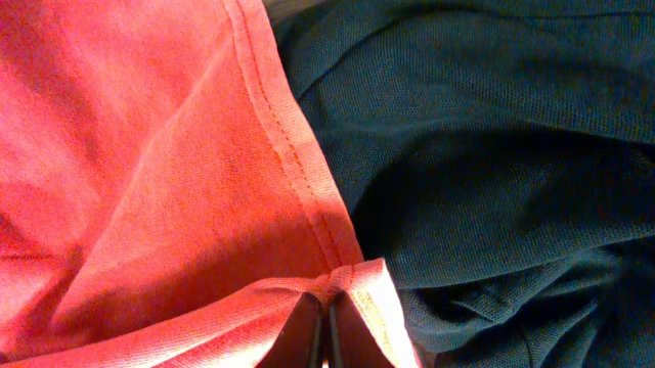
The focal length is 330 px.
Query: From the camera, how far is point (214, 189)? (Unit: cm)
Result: about 13 cm
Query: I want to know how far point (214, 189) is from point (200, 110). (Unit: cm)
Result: about 3 cm
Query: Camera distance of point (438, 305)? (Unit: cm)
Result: about 12 cm
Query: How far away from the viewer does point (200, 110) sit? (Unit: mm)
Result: about 126 mm
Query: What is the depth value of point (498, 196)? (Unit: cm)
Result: about 10 cm
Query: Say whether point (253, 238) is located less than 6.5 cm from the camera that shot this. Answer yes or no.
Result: no
